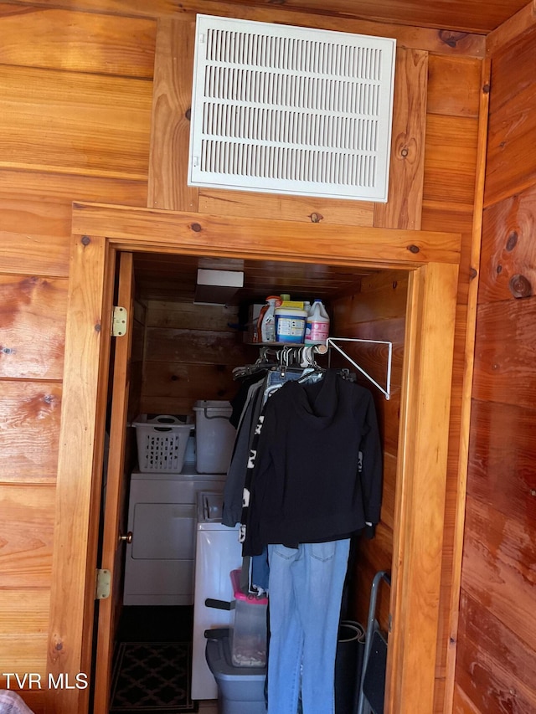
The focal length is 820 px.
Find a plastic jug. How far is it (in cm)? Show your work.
Position in the image: (316, 325)
Edge pixels: (315, 344), (319, 300)
Span in the image = √((319 - 315)² + (344 - 300)²) = 44 px
Real span ≈ 25.0 cm
Depth = focal length · real span / span in the image = 820 · 25.0 / 44 = 465.9 cm
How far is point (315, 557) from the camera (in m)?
4.082
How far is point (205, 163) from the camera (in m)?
3.149
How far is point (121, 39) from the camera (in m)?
3.140
